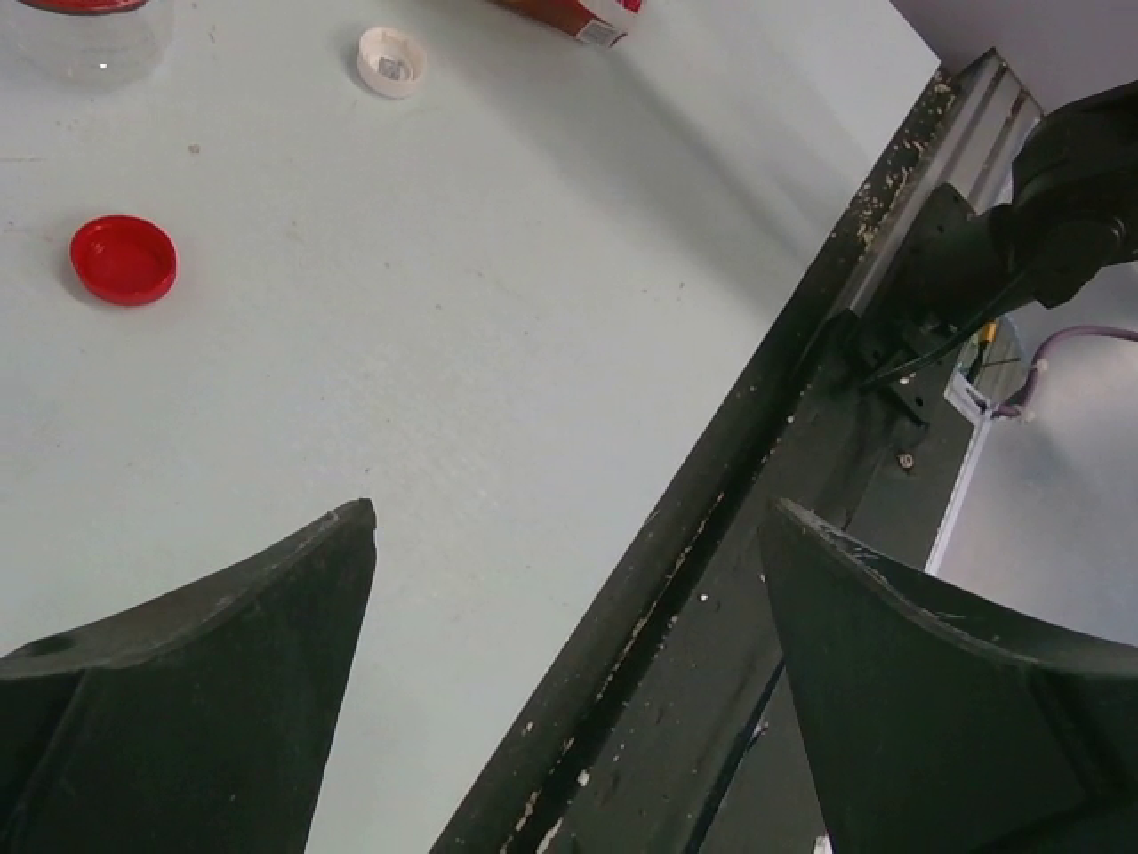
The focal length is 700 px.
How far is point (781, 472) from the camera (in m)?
0.36
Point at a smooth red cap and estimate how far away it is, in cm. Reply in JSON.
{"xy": [125, 258], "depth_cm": 25.0}
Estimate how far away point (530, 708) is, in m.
0.28
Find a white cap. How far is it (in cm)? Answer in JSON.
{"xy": [393, 61], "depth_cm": 32.8}
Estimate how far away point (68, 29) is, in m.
0.24
